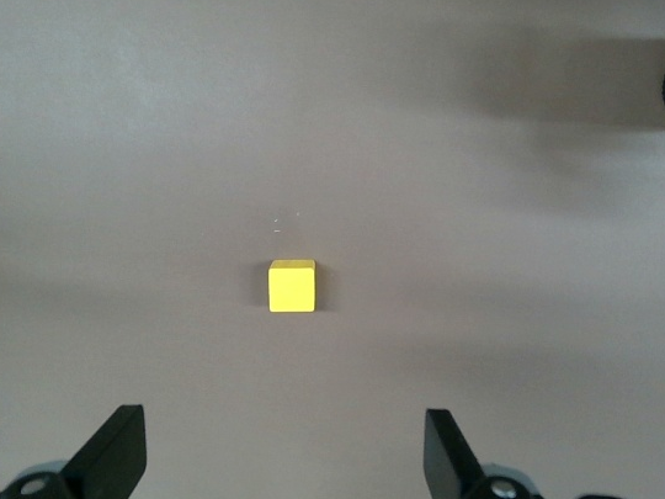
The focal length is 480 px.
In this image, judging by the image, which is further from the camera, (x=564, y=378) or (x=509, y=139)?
(x=564, y=378)

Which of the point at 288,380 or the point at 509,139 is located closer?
the point at 509,139

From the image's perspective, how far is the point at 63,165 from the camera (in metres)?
0.547

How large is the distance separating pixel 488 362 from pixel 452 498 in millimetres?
499

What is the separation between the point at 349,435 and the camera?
60.5 centimetres

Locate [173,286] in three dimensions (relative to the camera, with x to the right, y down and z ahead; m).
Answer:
(-0.193, 0.045, 0.572)

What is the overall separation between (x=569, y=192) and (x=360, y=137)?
24.9 centimetres

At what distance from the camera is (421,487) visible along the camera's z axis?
617 mm

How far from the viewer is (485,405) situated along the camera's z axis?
597 millimetres

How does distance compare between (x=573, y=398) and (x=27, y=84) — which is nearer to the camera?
(x=27, y=84)

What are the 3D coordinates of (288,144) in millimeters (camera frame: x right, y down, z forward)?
(-50, -119, 542)

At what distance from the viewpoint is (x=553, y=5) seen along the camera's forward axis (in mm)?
516

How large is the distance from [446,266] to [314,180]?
0.185 metres

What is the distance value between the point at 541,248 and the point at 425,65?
0.816ft

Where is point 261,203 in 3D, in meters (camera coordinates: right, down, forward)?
(-0.083, -0.053, 0.554)

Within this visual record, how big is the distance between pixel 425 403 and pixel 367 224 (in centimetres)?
23.6

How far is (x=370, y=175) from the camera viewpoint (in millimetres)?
548

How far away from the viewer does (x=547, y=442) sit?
0.605 metres

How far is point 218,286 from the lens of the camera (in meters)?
0.572

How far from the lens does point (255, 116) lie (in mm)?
537

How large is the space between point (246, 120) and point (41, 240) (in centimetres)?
29.0
